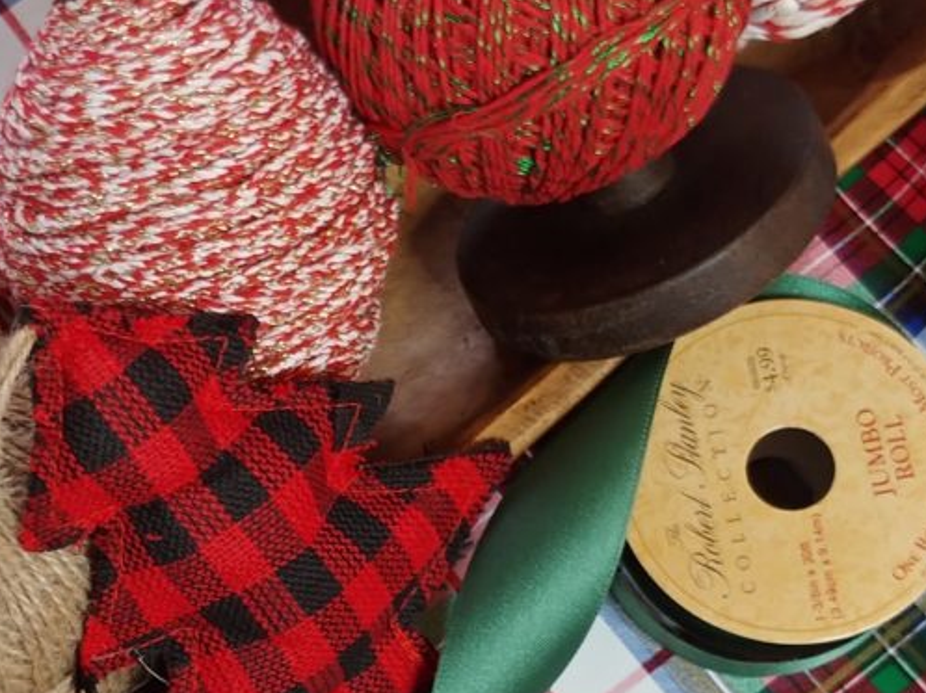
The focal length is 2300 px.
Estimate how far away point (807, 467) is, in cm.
54.0
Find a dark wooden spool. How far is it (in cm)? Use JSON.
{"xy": [642, 214], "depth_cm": 49.1}
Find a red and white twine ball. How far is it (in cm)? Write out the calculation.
Pixel: (188, 171)
Endpoints: (17, 80), (382, 277)
Size in the image = √((382 - 17)² + (277 - 80)²) = 415 px
True size ≈ 8.2 cm
Distance = focal length · true size / size in the image = 2300 · 8.2 / 415 = 45.4 cm
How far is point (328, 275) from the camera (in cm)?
47.0
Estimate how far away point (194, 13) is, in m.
0.451
